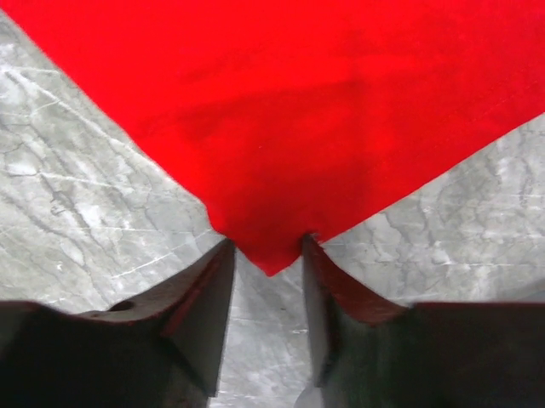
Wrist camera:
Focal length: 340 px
quick q: pixel (x=274, y=338) under 10in from the cam?
Options: Yes | No
Yes
What's the camera's distance to pixel (x=532, y=118)?
Options: 2.5in | 8.8in | 4.7in
4.7in
Can you tell me which is farther away, pixel (x=359, y=343) or pixel (x=456, y=121)?
Options: pixel (x=359, y=343) | pixel (x=456, y=121)
pixel (x=456, y=121)
Based on this photo, what's the distance between pixel (x=110, y=257) and pixel (x=274, y=338)?
Options: 2.4in | 3.8in
3.8in
Which of pixel (x=110, y=257) and pixel (x=108, y=51) is the camera farther from?
Options: pixel (x=108, y=51) | pixel (x=110, y=257)
pixel (x=110, y=257)
Please determine how far apart pixel (x=282, y=81) and pixel (x=359, y=343) are.
Options: 3.5in | 5.6in
3.5in
Depth estimate for pixel (x=282, y=81), please.
Options: 4.4in | 8.5in
4.4in
